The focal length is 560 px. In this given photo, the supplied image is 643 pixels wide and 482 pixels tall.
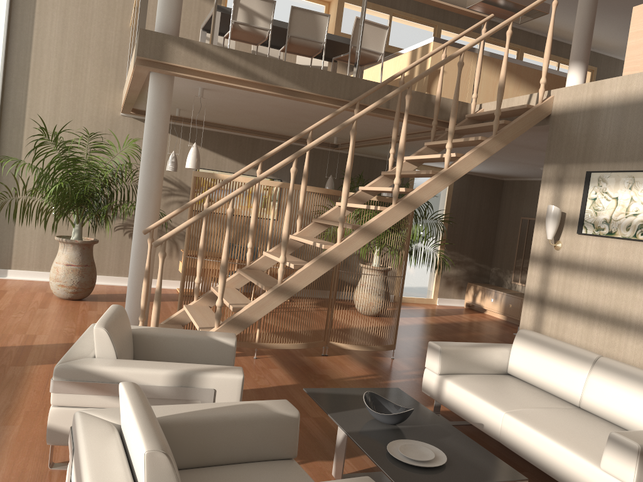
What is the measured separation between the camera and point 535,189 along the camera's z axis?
30.9ft

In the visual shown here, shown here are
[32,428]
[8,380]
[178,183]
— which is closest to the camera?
[32,428]

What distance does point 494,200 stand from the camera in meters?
10.2

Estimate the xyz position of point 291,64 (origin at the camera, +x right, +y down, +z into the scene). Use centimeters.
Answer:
(-27, -157, 494)

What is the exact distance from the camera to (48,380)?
3946mm

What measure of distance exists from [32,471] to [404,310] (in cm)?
667

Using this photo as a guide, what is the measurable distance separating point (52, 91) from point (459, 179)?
6553mm

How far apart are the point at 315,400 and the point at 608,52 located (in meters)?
10.3

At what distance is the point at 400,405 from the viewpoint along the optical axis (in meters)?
3.47

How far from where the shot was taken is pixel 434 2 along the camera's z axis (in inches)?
214

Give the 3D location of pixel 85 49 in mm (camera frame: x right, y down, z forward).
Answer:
(-3154, -2558, 7449)

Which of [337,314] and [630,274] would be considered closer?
[630,274]

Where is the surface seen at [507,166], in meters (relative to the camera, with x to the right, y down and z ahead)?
(2.71, -1.10, 8.13)

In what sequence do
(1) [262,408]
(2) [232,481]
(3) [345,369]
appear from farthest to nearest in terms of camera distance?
(3) [345,369]
(1) [262,408]
(2) [232,481]

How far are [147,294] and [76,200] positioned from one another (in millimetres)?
2627

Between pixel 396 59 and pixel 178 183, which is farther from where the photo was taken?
pixel 178 183

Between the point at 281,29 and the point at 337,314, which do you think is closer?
the point at 281,29

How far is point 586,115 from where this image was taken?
14.4 feet

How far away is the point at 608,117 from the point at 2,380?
4764mm

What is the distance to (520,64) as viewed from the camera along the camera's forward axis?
708cm

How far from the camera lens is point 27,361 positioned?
168 inches

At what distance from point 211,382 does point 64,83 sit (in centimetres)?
614

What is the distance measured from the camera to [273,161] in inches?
337
